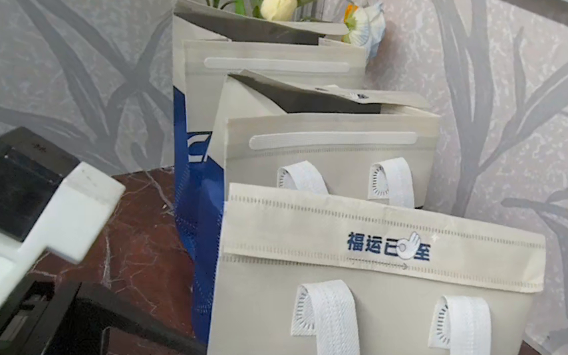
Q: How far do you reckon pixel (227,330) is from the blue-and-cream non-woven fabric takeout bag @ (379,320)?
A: about 81 millimetres
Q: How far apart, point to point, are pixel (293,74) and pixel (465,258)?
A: about 275 millimetres
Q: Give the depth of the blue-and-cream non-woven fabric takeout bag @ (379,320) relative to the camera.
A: about 237 millimetres
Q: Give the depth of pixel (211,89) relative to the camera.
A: about 462 millimetres
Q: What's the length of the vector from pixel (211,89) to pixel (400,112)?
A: about 184 millimetres
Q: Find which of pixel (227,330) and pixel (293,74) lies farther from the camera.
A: pixel (293,74)
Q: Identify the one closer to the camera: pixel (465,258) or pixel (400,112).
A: pixel (465,258)
